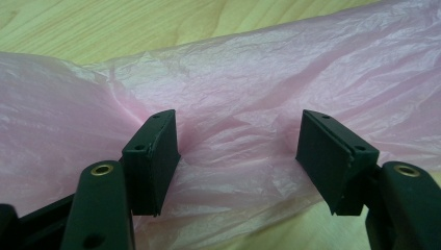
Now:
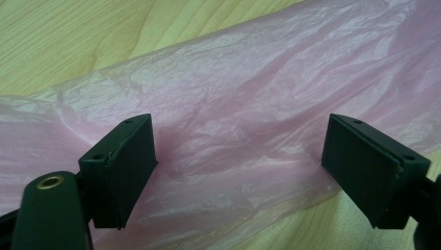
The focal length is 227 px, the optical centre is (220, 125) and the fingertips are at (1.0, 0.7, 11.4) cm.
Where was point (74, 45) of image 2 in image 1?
[157, 23]
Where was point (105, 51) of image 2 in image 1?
[186, 31]
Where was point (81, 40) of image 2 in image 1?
[163, 19]
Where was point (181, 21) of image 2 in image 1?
[257, 13]
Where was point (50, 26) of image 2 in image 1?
[134, 4]
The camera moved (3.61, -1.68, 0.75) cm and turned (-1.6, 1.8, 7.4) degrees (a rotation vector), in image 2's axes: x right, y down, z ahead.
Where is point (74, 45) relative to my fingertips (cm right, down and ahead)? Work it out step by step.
Match in image 1: (157, 23)
Lens distortion: small
With the camera's turn undone = (157, 23) rotated by (1.6, -1.8, -7.4) degrees = (135, 24)
Parallax in x = 135 - 74 = 61 px
Pixels from centre = 135 - 220 = -85 px
Depth = (focal length * move right - pixels from centre * move ahead) / parallax = (227 * 3.61 - (-85) * 0.75) / 61 = (819.47 - (-63.75)) / 61 = 883.22 / 61 = 14.5 cm
Right of the camera: about -9.5 cm
Down from the camera: about -5.2 cm
From the fingertips = (right, down, depth) - fingertips = (-9.5, -5.2, 14.5) - (1.0, 0.7, 11.4) = (-10.5, -5.9, 3.1) cm
If I closed now, would that point be between the fingertips? no
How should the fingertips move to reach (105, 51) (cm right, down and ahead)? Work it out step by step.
Match in image 1: (186, 31)
Lens distortion: small
With the camera's turn undone = (186, 31) rotated by (1.6, -1.8, -7.4) degrees = (166, 29)
Parallax in x = 166 - 105 = 61 px
Pixels from centre = 166 - 220 = -54 px
Depth = (focal length * move right - pixels from centre * move ahead) / parallax = (227 * 3.61 - (-54) * 0.75) / 61 = (819.47 - (-40.5)) / 61 = 859.97 / 61 = 14.1 cm
Right of the camera = (x - centre x) * depth / focal length = (105 - 220) * 14.1 / 227 = -7.1 cm
Down from the camera = (y - centre y) * depth / focal length = (51 - 125) * 14.1 / 227 = -4.6 cm
From the fingertips = (right, down, depth) - fingertips = (-7.1, -4.6, 14.1) - (1.0, 0.7, 11.4) = (-8.1, -5.3, 2.7) cm
If I closed now, would that point be between the fingertips? no
